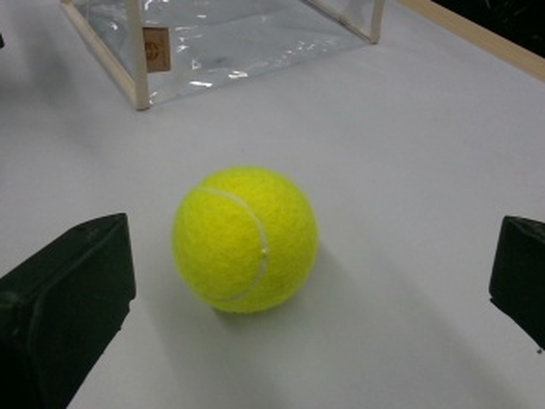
### Work out whether point (258,217) or the bag at (218,43) is the more distant one.
Options: the bag at (218,43) | point (258,217)
the bag at (218,43)

### Note to self: check how much farther point (395,70) is from the camera than point (259,338).
Options: 11.2 centimeters | 24.8 centimeters | 16.6 centimeters | 36.8 centimeters
16.6 centimeters

### which of point (86,212) and point (358,40) does the camera see from farther away
Options: point (86,212) | point (358,40)
point (358,40)

### Camera distance of point (431,69)?
Options: 23.1 centimeters | 34.8 centimeters
34.8 centimeters

### Quick check: how far is point (453,53) from the bag at (218,43)?
Options: 23.6 centimeters | 8.2 centimeters | 13.9 centimeters | 4.8 centimeters
23.6 centimeters

